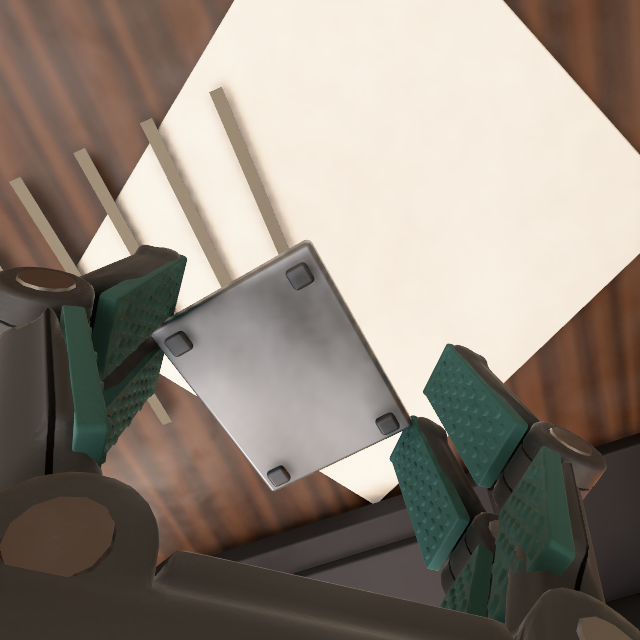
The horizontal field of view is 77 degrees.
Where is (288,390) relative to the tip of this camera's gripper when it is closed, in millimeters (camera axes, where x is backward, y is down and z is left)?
(-4, 4, 4)

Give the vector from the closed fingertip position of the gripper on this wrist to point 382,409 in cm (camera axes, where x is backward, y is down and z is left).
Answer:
(-0.7, 1.1, -2.8)

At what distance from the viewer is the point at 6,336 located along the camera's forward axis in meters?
0.066

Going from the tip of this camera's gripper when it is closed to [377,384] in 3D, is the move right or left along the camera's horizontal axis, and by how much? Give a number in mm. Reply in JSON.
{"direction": "right", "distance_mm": 26}

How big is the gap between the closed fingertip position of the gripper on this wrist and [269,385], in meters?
0.010

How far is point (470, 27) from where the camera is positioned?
0.743 feet

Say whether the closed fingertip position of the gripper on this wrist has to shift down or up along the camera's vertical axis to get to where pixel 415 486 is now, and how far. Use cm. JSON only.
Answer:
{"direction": "down", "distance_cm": 3.3}

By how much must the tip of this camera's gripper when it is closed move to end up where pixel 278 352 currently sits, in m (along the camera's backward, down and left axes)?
(0.001, -0.009, 0.006)

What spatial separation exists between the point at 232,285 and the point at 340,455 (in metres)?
0.071

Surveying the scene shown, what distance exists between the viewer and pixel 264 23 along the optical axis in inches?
8.77

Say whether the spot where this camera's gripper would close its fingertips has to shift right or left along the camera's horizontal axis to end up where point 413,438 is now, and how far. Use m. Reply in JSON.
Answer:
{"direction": "right", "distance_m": 0.039}

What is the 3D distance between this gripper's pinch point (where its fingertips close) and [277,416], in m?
0.016

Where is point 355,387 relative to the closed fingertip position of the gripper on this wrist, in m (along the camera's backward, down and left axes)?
(-0.004, 0.003, -0.019)

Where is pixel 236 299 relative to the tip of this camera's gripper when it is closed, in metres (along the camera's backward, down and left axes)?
(0.008, -0.026, 0.018)

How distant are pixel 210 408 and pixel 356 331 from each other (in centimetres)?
5.5

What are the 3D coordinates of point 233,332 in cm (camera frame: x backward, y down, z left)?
(-12.3, 0.4, 2.7)

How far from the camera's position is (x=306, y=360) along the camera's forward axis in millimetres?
127

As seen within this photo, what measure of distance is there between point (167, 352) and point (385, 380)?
0.231 ft

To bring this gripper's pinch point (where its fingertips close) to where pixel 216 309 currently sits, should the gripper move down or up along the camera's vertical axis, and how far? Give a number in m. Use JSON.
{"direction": "up", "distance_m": 0.023}

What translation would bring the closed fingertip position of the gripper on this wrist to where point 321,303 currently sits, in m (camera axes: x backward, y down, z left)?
(0.007, -0.025, -0.007)
